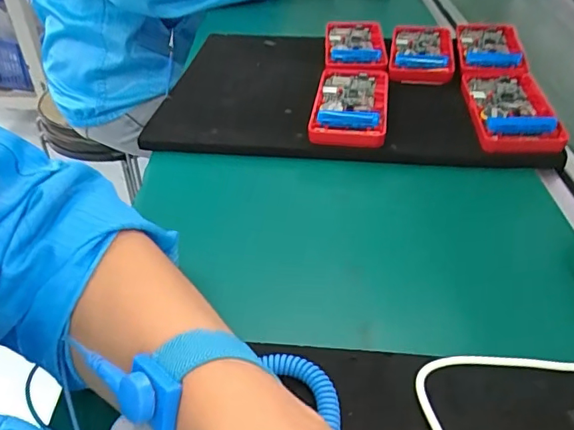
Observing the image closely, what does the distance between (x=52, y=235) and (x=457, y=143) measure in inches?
12.05

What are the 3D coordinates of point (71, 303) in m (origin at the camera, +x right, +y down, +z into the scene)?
(-0.094, 0.038, 0.220)

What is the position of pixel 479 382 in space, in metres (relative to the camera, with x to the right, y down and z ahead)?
(0.094, 0.082, 0.247)

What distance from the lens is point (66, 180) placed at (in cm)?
26.3

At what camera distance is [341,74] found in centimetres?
48.9

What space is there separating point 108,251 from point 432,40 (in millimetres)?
453

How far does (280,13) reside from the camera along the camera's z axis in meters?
0.76

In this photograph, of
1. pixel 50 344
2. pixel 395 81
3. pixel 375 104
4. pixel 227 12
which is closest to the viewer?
pixel 50 344

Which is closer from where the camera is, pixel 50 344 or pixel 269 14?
pixel 50 344

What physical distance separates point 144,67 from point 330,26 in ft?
1.27

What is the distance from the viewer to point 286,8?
75.2 cm

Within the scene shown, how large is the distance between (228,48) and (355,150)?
285 millimetres

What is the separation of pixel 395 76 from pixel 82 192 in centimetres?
33.3

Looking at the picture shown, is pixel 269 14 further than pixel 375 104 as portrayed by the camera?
Yes

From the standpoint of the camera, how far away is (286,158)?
1.367 feet

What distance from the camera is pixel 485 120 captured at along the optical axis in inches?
16.14

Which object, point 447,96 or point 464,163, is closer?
point 464,163

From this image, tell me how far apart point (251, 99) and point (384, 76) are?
0.13 meters

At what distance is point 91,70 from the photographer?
0.81 meters

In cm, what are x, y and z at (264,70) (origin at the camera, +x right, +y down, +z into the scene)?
(-2.4, -15.4, 54.0)

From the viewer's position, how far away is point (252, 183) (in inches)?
16.62

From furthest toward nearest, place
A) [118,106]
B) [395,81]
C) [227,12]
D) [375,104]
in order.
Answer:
1. [118,106]
2. [227,12]
3. [395,81]
4. [375,104]

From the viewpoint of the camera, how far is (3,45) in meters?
1.76
